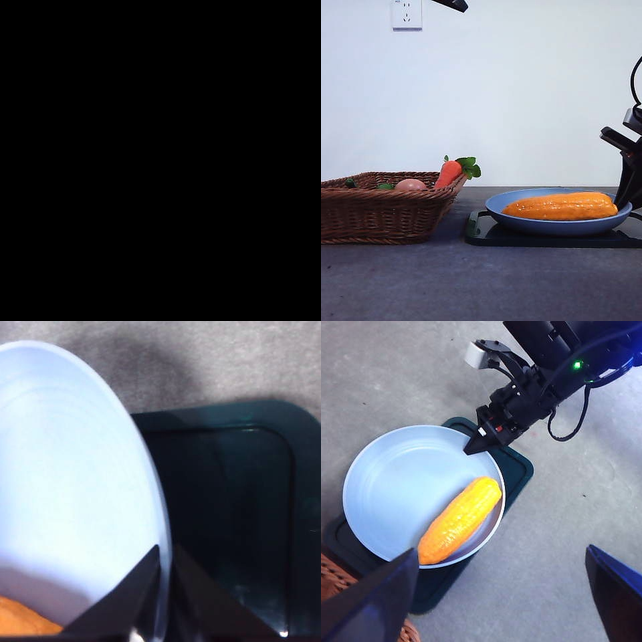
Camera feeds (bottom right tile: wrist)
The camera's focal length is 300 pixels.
does the camera sit more than 200 mm from the spot at pixel (585, 374)
Answer yes or no.
yes
does the camera sit more than 1000 mm from the spot at pixel (343, 364)
Answer yes or no.
no
does the camera sit more than 1000 mm from the spot at pixel (407, 382)
Answer yes or no.
no
does the camera sit more than 600 mm from the spot at pixel (417, 588)
Answer yes or no.
no
does the camera sit more than 200 mm from the spot at pixel (373, 627)
Answer yes or no.
no
does the camera sit more than 100 mm from the spot at pixel (618, 332)
Answer yes or no.
yes
Say the depth of the spot at pixel (485, 573).
384 mm
The spot at pixel (618, 332) and the spot at pixel (485, 573): distance?
301 mm
